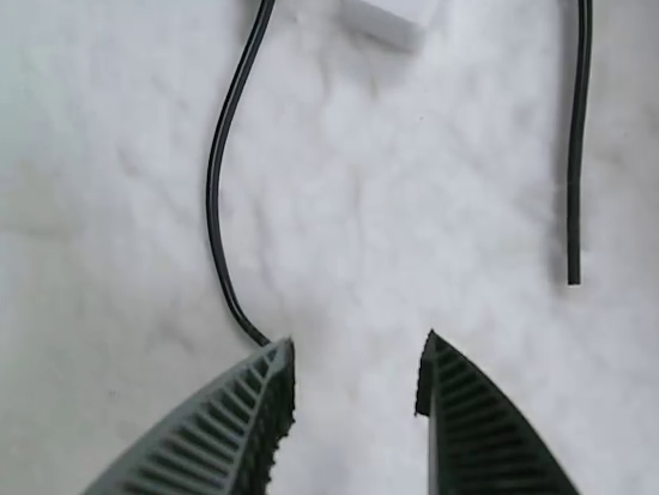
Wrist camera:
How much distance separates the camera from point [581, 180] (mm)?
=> 165mm
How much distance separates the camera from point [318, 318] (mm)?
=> 174mm
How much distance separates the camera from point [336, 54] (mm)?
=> 183mm
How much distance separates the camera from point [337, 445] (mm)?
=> 168mm
